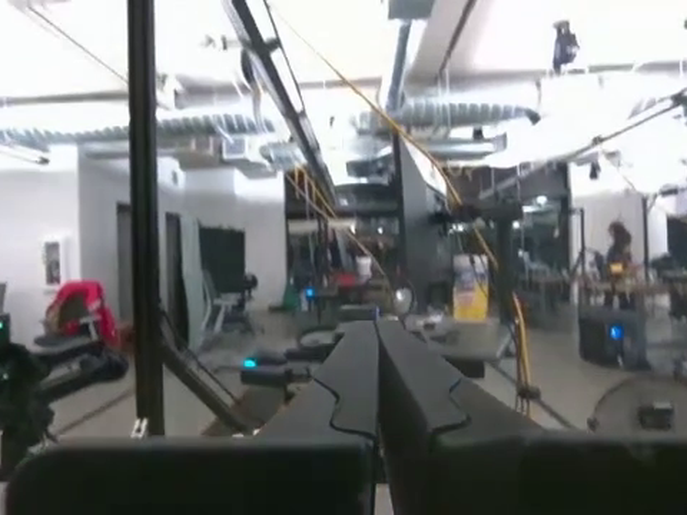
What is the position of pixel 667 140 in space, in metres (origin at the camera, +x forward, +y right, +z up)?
(4.633, 3.198, 1.151)

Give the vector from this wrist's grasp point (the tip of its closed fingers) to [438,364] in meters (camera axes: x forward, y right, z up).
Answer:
(-0.028, 0.009, 0.001)

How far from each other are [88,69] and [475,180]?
3961mm

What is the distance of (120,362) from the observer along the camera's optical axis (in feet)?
3.34

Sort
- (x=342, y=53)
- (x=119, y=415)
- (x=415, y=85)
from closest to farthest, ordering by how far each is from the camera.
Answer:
(x=119, y=415) → (x=342, y=53) → (x=415, y=85)

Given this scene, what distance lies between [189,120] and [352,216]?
1.91m

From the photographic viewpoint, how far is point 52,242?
16.135 ft

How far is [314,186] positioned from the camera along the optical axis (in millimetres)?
5071

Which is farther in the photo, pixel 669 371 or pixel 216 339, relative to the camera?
pixel 216 339

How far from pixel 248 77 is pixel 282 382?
3.60 metres

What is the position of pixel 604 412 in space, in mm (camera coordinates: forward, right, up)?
(2530, 1415, -842)

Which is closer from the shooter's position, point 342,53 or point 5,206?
point 342,53

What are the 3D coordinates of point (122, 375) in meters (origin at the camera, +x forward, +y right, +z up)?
(1.017, -0.494, -0.264)

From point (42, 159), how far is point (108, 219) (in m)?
0.91

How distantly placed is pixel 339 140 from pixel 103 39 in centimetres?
236.3

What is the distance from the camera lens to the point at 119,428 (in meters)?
3.10

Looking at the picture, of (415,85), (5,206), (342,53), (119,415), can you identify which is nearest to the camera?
(119,415)

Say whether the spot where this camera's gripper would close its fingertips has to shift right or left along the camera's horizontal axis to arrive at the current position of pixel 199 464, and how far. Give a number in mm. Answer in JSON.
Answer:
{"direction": "left", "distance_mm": 19}

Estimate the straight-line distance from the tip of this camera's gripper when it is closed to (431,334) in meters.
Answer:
1.19

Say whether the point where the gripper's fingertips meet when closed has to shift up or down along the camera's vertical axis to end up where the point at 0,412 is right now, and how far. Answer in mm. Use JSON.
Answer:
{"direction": "down", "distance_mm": 238}

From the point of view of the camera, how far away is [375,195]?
199.78 inches

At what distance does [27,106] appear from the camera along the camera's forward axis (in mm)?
4493

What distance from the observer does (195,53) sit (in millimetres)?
3808

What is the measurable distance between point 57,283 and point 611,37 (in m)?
5.73

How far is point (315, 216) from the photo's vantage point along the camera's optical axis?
5051 mm

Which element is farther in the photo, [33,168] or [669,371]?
[33,168]

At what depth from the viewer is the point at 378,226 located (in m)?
4.94
